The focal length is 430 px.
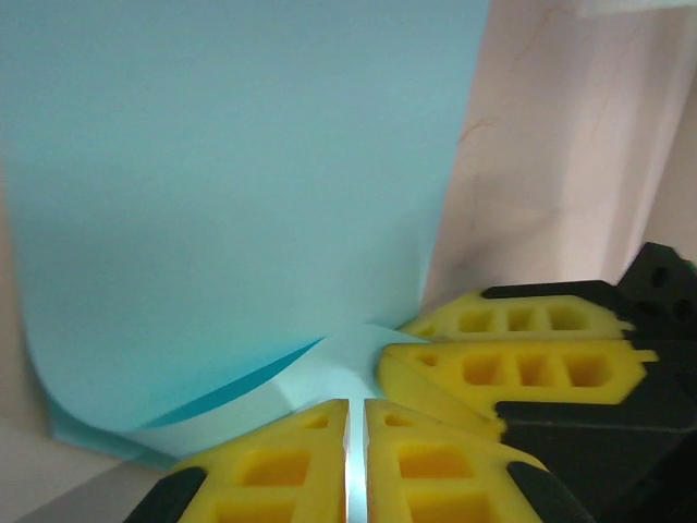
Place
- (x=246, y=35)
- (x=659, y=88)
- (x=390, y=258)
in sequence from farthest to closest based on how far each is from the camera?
1. (x=659, y=88)
2. (x=390, y=258)
3. (x=246, y=35)

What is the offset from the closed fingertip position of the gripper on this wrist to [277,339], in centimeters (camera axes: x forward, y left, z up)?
(0.0, 1.7, 1.8)

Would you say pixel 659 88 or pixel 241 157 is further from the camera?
pixel 659 88

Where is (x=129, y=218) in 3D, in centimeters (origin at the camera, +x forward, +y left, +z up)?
(6.3, 3.3, 0.6)

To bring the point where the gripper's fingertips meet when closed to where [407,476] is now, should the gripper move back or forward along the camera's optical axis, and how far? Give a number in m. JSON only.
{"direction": "back", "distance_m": 0.022}

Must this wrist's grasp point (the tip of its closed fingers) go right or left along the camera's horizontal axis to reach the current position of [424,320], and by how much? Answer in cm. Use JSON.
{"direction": "right", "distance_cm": 2.1}

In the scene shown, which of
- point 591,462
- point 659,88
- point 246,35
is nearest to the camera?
point 246,35

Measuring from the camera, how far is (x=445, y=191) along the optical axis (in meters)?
0.129

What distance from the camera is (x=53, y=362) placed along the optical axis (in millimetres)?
61

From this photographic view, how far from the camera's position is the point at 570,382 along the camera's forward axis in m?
0.107

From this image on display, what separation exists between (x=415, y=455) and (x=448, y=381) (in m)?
0.034

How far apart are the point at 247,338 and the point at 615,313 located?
98 millimetres

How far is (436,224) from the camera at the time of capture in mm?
131

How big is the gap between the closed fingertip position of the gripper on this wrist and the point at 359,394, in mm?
26

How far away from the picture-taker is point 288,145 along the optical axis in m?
0.081

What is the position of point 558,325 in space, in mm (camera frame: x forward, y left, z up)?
(123, -60, -19)

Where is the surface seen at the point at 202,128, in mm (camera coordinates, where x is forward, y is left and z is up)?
(67, 23, 21)

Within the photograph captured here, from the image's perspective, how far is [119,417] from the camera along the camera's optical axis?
0.233 feet

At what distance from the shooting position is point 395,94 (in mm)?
99

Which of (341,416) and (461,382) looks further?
(461,382)

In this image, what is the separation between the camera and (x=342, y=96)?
87mm

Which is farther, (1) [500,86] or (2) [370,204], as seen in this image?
(1) [500,86]

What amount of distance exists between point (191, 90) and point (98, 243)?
2.6cm

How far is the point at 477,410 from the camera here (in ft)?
0.310

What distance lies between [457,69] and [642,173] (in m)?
0.351

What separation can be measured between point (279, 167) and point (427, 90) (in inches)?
1.95
